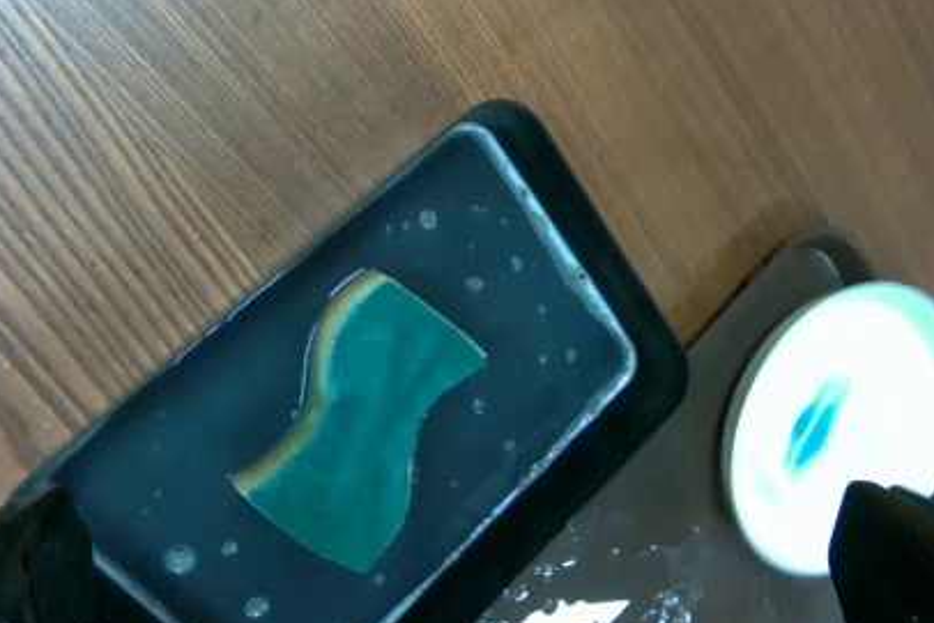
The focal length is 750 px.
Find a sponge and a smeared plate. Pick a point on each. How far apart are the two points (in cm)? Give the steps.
Sponge: pixel (371, 421), depth ~ 32.5 cm
Smeared plate: pixel (852, 421), depth ~ 48.0 cm
Offset in the image plane ~ 29.4 cm
Depth offset = 48.0 - 32.5 = 15.5 cm
Straight-line distance = sqrt(offset in the image plane**2 + depth offset**2) = sqrt(29.4**2 + 15.5**2) = 33.2 cm
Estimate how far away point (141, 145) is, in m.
0.303
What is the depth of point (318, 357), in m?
0.332
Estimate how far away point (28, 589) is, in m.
0.084
